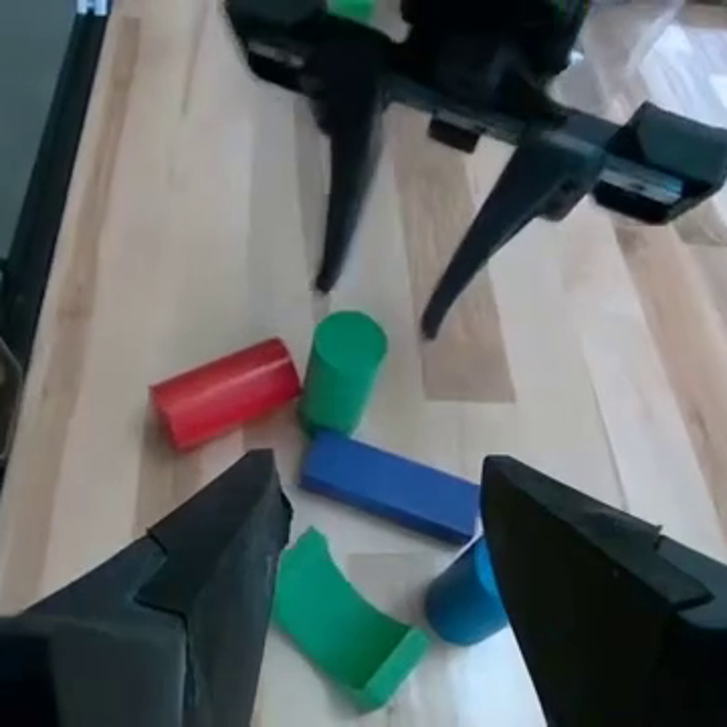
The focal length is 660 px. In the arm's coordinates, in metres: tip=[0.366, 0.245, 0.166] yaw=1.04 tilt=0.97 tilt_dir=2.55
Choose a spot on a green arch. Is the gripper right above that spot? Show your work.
Green arch: at (344, 627)
Spot straight below the gripper: (315, 665)
Offset right in the image ≈ 0.010 m
Offset up in the image ≈ 0.014 m
Image right, in the arm's axes = (cos(yaw), sin(yaw)) = (cos(1.04), sin(1.04)) = (0.506, 0.862)
Image up, in the arm's axes = (-sin(yaw), cos(yaw)) = (-0.862, 0.506)
Move = offset right * image right + offset up * image up = 0.010 * (0.506, 0.862) + 0.014 * (-0.862, 0.506) = (-0.007, 0.016) m
New position = tip + move = (0.366, 0.245) + (-0.007, 0.016) = (0.359, 0.261) m
Distance to move = sqrt((-0.007)^2 + 0.016^2) = 0.017 m
Lined up (within 0.02 m)? 0.017 < 0.02, so yes
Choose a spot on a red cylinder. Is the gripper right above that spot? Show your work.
Red cylinder: at (223, 390)
Spot straight below the gripper: (315, 665)
Offset right in the image ≈ -0.042 m
Offset up in the image ≈ 0.101 m
Image right, in the arm's axes = (cos(yaw), sin(yaw)) = (cos(1.04), sin(1.04)) = (0.506, 0.862)
Image up, in the arm's axes = (-sin(yaw), cos(yaw)) = (-0.862, 0.506)
Move = offset right * image right + offset up * image up = -0.042 * (0.506, 0.862) + 0.101 * (-0.862, 0.506) = (-0.108, 0.015) m
New position = tip + move = (0.366, 0.245) + (-0.108, 0.015) = (0.258, 0.260) m
Distance to move = sqrt((-0.108)^2 + 0.015^2) = 0.109 m
Lined up (within 0.02 m)? 0.109 >= 0.02, so no
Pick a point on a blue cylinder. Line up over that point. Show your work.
Blue cylinder: at (475, 592)
Spot straight below the gripper: (315, 665)
Offset right in the image ≈ 0.050 m
Offset up in the image ≈ 0.016 m
Image right, in the arm's axes = (cos(yaw), sin(yaw)) = (cos(1.04), sin(1.04)) = (0.506, 0.862)
Image up, in the arm's axes = (-sin(yaw), cos(yaw)) = (-0.862, 0.506)
Move = offset right * image right + offset up * image up = 0.050 * (0.506, 0.862) + 0.016 * (-0.862, 0.506) = (0.012, 0.051) m
New position = tip + move = (0.366, 0.245) + (0.012, 0.051) = (0.378, 0.296) m
Distance to move = sqrt(0.012^2 + 0.051^2) = 0.052 m
Lined up already (within 0.02 m)? 0.052 >= 0.02, so no
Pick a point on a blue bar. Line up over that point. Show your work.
Blue bar: at (390, 485)
Spot straight below the gripper: (315, 665)
Offset right in the image ≈ 0.029 m
Offset up in the image ≈ 0.069 m
Image right, in the arm's axes = (cos(yaw), sin(yaw)) = (cos(1.04), sin(1.04)) = (0.506, 0.862)
Image up, in the arm's axes = (-sin(yaw), cos(yaw)) = (-0.862, 0.506)
Move = offset right * image right + offset up * image up = 0.029 * (0.506, 0.862) + 0.069 * (-0.862, 0.506) = (-0.045, 0.060) m
New position = tip + move = (0.366, 0.245) + (-0.045, 0.060) = (0.321, 0.305) m
Distance to move = sqrt((-0.045)^2 + 0.060^2) = 0.075 m
Lined up already (within 0.02 m)? 0.075 >= 0.02, so no
